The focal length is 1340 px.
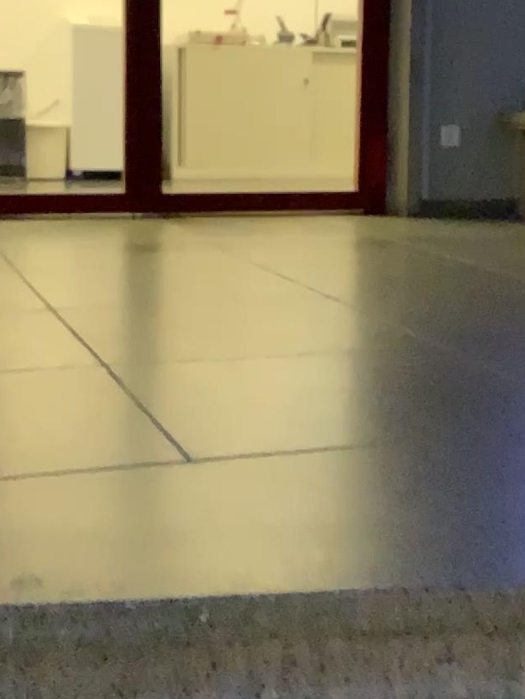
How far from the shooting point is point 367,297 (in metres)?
3.51

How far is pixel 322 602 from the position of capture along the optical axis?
4.95 feet

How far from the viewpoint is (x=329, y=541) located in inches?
65.2

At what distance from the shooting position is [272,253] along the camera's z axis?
448 centimetres

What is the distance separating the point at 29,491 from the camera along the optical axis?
6.04 ft

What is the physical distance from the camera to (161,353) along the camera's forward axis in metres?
2.76

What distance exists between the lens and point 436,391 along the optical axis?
2.45 metres

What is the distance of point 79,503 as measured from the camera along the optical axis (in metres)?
1.79
